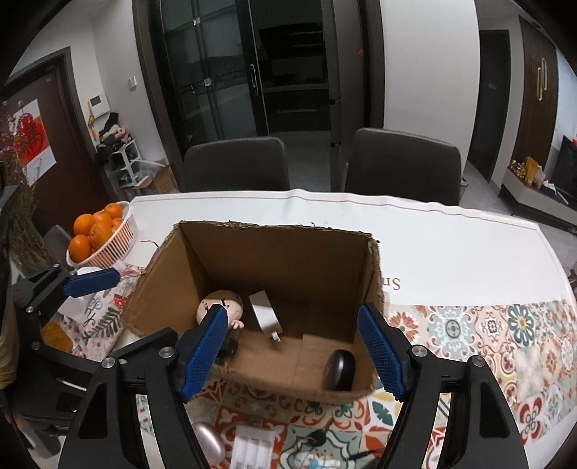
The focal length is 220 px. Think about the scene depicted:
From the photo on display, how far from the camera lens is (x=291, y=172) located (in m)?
2.06

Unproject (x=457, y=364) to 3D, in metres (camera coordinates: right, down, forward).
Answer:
(0.068, 0.048, 0.062)

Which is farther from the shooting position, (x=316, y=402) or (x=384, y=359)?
(x=316, y=402)

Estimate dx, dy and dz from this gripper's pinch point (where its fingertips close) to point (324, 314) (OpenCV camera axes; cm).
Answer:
(4.4, 5.5, 16.9)

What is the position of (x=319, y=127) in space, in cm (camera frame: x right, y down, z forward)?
(38.4, -169.3, 277.1)

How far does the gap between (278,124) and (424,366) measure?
334.1 centimetres

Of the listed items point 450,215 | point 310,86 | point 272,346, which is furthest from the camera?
point 310,86

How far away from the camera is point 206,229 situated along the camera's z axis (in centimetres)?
24.7

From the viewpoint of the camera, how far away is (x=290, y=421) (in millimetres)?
210

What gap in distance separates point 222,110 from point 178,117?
1.273 ft

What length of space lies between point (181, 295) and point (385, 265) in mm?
321

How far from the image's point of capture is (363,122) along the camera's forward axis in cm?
122.5

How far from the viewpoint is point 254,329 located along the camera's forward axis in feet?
0.97

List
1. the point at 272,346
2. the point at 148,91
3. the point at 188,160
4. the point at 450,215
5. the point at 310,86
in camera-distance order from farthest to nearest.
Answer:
1. the point at 310,86
2. the point at 148,91
3. the point at 188,160
4. the point at 450,215
5. the point at 272,346

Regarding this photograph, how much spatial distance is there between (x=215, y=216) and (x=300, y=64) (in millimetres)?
3030

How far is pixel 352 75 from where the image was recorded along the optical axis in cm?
101.6

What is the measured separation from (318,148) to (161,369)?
8.890ft

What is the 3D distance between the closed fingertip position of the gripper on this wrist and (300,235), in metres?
0.11

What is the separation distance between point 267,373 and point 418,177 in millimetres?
648

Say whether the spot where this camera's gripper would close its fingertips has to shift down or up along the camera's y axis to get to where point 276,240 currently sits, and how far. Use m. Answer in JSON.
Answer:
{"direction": "up", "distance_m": 0.045}

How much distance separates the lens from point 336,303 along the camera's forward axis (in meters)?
0.30

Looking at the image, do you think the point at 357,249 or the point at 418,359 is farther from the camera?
the point at 357,249

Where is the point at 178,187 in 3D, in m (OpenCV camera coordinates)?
(-0.958, -0.515, 1.661)

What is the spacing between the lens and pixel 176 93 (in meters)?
1.15

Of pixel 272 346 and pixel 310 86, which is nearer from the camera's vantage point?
pixel 272 346

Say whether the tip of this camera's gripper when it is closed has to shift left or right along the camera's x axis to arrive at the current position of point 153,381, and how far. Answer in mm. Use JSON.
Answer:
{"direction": "left", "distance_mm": 48}

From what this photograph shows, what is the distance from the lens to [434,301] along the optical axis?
296 millimetres
